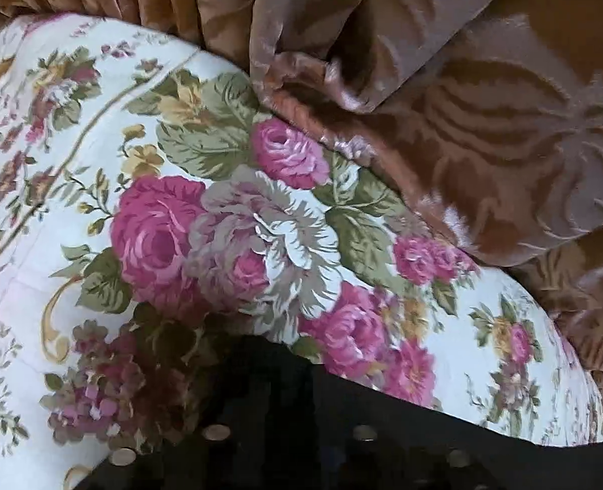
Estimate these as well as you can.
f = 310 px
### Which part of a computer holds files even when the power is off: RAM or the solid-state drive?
The solid-state drive

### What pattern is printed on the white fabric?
It has a floral print of roses with green leaves.

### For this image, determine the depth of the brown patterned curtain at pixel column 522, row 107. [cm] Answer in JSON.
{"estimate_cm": 12}

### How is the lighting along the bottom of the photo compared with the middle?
The bottom is much darker and more shadowed than the middle.

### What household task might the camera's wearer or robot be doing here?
Possibly making a bed or handling bedding

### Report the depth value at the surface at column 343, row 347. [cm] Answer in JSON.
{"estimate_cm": 13}

